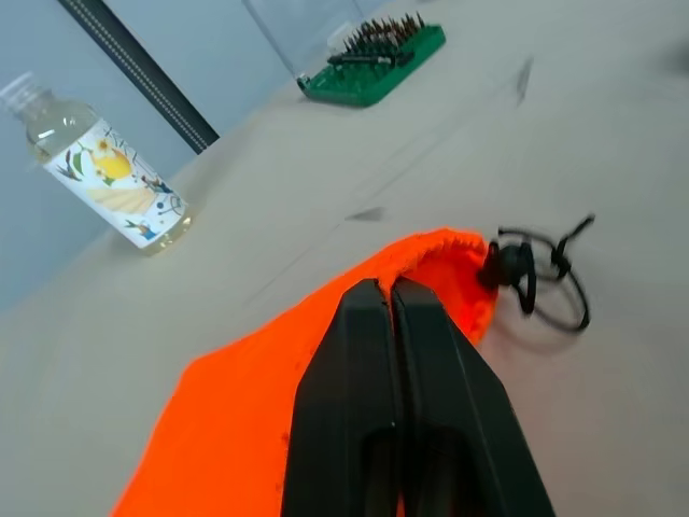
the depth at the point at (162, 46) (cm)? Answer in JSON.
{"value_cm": 65.9}
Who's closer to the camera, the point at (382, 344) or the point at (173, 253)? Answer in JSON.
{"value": "point at (382, 344)"}
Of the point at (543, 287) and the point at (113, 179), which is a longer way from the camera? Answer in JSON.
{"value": "point at (113, 179)"}
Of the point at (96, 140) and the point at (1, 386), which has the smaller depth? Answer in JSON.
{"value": "point at (96, 140)"}
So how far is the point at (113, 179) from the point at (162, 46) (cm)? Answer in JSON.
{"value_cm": 40.2}
